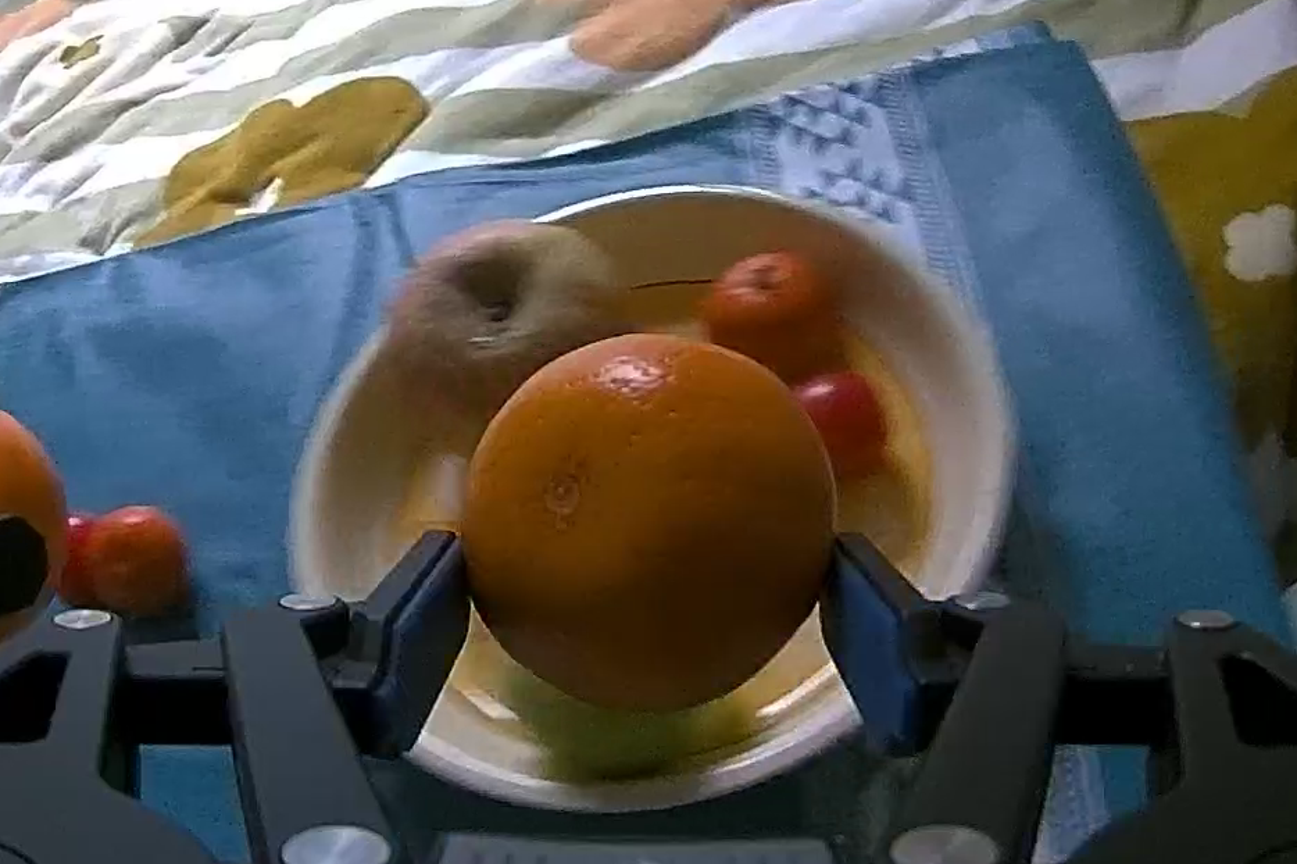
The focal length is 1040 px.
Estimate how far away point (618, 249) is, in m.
0.351
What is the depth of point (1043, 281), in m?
0.318
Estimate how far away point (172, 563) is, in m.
0.314
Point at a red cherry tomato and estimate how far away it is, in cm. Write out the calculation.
Position in the image: (842, 403)
Edges: (824, 374), (873, 469)
Span in the image = √((873 − 824)² + (469 − 374)²) = 107 px
True span ≈ 3.0 cm
Distance = focal length × true span ÷ span in the image = 1040 × 3.0 ÷ 107 = 29.2 cm
